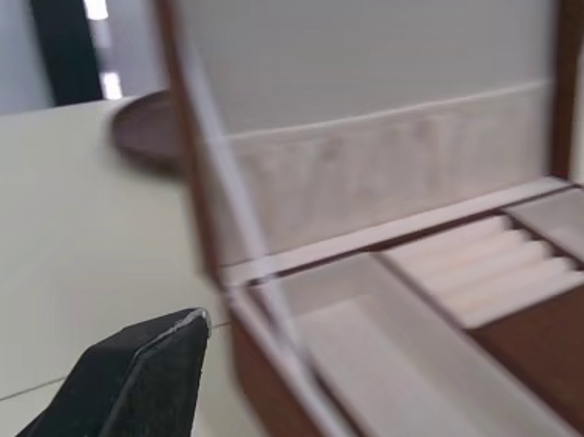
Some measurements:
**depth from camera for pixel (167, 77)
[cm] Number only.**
25

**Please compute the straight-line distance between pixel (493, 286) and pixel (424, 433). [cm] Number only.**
8

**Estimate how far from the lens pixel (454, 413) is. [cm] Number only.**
22

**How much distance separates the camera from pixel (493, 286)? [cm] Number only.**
26

